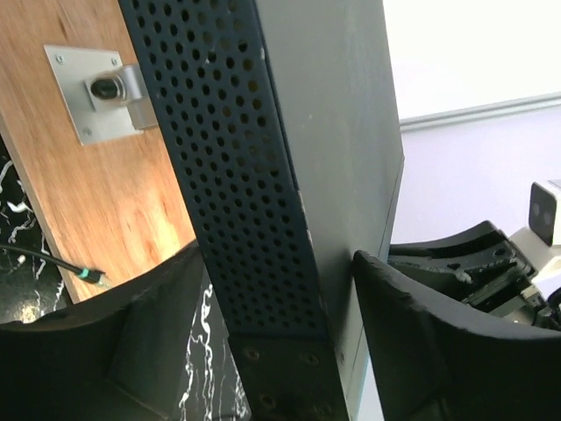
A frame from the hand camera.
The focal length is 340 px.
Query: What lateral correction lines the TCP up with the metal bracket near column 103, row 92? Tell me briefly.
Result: About 188 mm to the left, I think.
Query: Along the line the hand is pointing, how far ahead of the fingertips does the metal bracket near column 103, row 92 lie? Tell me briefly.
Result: 247 mm in the pointing direction.
